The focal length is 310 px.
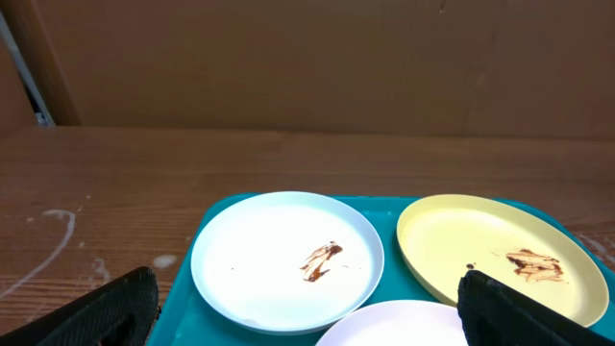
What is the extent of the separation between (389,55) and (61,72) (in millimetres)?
638

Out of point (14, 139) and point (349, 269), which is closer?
point (349, 269)

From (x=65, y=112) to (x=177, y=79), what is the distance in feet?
0.917

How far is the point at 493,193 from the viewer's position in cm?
44.7

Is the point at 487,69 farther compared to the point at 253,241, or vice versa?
the point at 487,69

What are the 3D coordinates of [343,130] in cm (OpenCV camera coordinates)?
(7.1, -8.8, 62.7)

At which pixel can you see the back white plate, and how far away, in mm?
(286,259), 318 mm

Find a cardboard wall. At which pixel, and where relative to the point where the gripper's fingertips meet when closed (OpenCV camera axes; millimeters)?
[307, 58], offset (1, -241, 463)

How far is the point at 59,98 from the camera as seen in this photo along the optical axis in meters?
0.647

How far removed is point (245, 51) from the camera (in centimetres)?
56.0

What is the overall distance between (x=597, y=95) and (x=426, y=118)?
0.315 meters

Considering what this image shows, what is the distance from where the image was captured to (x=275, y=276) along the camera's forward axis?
0.987 ft

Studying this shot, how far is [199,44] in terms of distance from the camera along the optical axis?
56.1 cm

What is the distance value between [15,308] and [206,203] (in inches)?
7.92

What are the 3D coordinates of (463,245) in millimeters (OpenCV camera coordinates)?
(172, 79, 344)

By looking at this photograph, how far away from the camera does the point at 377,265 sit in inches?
11.91

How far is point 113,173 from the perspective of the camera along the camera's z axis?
47.1cm

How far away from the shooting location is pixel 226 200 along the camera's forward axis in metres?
0.396
